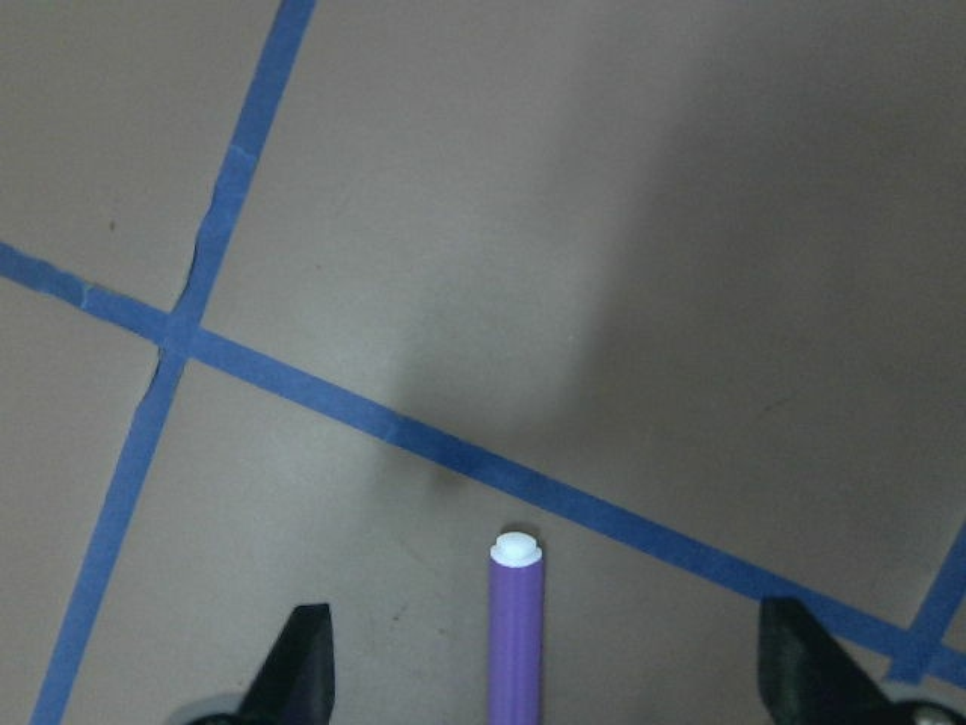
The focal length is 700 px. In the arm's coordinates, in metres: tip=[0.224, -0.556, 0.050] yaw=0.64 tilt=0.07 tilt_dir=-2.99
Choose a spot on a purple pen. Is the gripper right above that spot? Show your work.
Purple pen: pixel (515, 555)
Where the gripper would land: (540, 548)
Gap right in the picture ≈ -0.007 m
Gap up in the picture ≈ -0.001 m
Picture right, in the arm's axes = (cos(yaw), sin(yaw)) = (cos(0.64), sin(0.64)) = (0.802, 0.597)
Picture up, in the arm's axes = (-sin(yaw), cos(yaw)) = (-0.597, 0.802)
Move = gap right × picture right + gap up × picture up = -0.007 × (0.802, 0.597) + (-0.001) × (-0.597, 0.802) = (-0.005, -0.005) m
Target = tip + move = (0.224, -0.556) + (-0.005, -0.005) = (0.219, -0.561) m
Distance to move = √((-0.005)² + (-0.005)²) = 0.007 m
Lined up (within 0.02 m)? 0.007 < 0.02, so yes
